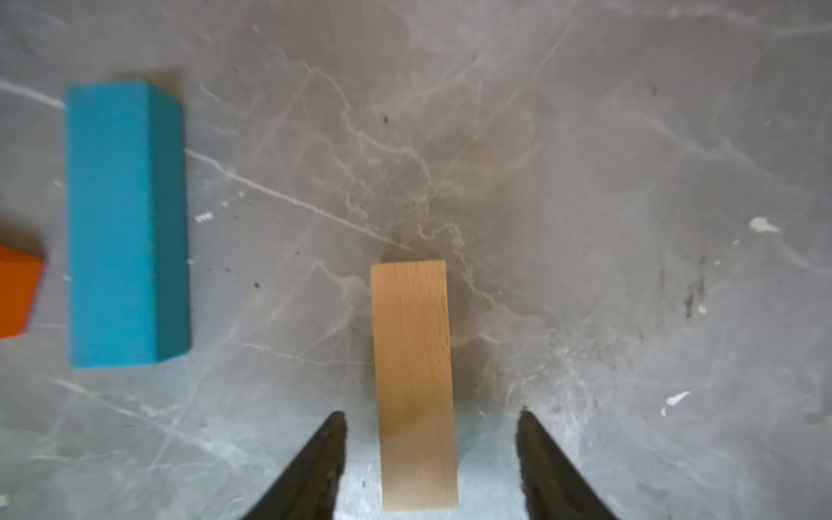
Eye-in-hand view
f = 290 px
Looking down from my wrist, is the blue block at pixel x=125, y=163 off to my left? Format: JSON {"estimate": true}
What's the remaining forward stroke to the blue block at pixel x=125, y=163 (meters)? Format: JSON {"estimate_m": 0.040}
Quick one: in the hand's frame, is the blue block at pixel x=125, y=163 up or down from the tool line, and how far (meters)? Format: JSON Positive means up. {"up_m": 0.071}
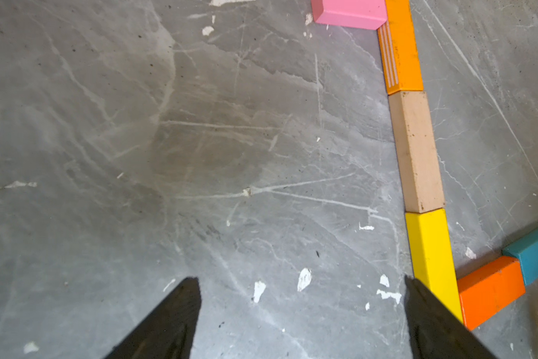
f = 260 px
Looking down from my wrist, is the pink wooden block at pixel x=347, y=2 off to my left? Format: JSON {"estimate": false}
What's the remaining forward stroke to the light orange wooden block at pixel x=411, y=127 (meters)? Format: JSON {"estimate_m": 0.124}
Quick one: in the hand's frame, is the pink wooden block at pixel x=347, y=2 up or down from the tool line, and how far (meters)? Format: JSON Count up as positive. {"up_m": 0.091}
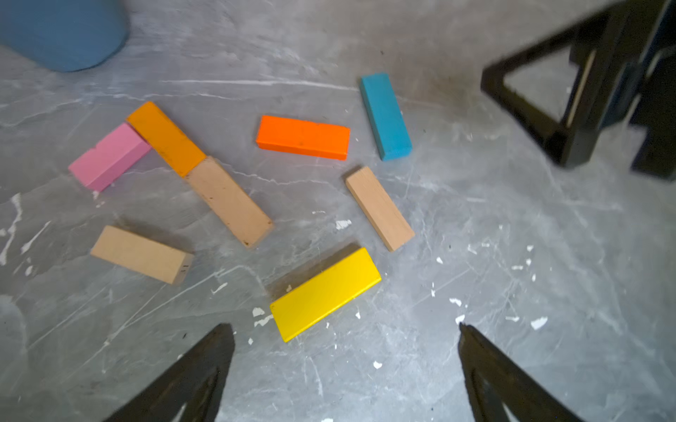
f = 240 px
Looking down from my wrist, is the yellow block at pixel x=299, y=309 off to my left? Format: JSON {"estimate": true}
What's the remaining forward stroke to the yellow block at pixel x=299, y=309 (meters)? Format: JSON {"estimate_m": 0.070}
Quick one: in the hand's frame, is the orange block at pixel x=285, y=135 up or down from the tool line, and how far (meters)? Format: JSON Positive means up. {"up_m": 0.040}
